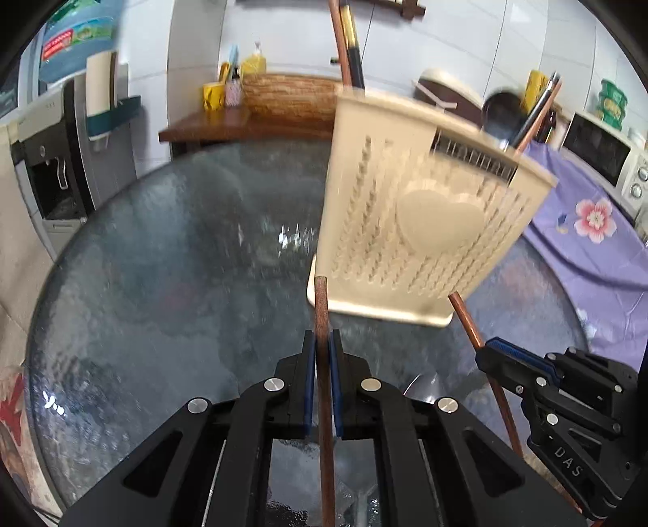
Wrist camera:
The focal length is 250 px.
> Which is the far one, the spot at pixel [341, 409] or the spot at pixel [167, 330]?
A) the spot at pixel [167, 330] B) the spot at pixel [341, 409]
A
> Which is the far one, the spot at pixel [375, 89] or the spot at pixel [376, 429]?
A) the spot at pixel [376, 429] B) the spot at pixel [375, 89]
B
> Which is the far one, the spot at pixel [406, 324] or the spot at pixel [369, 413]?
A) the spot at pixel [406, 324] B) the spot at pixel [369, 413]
A
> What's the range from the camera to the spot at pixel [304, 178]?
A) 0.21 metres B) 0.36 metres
B
